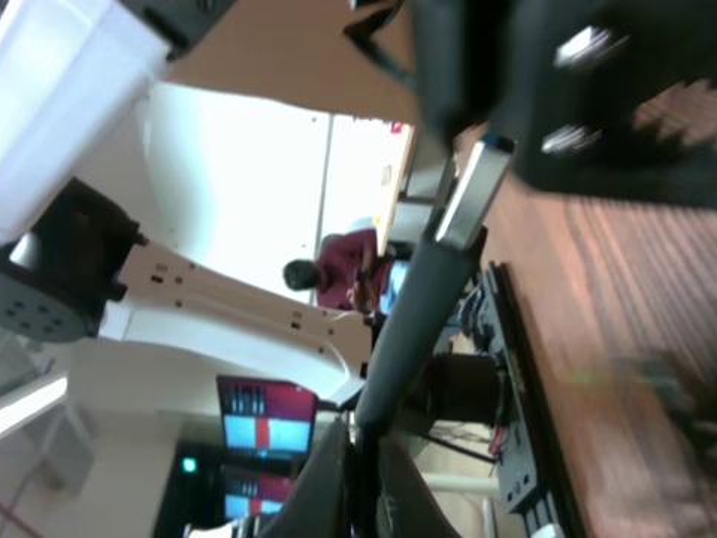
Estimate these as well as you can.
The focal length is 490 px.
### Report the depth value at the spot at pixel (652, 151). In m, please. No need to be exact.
0.1 m.

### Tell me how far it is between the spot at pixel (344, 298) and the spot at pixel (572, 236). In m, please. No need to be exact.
2.5 m.

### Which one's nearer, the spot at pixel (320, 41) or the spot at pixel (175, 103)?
The spot at pixel (320, 41).

